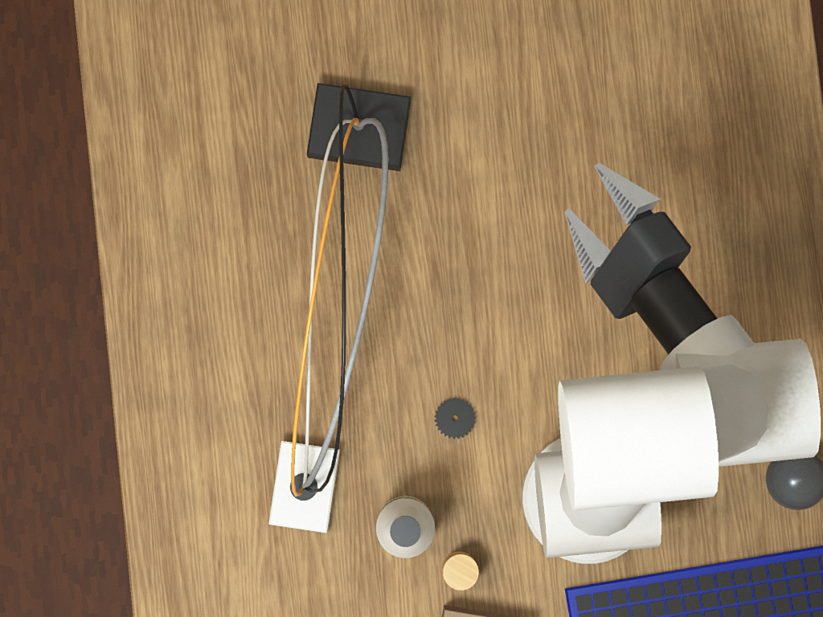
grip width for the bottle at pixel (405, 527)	0.06 m
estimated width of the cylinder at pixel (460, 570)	0.04 m
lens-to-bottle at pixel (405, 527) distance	2.00 m
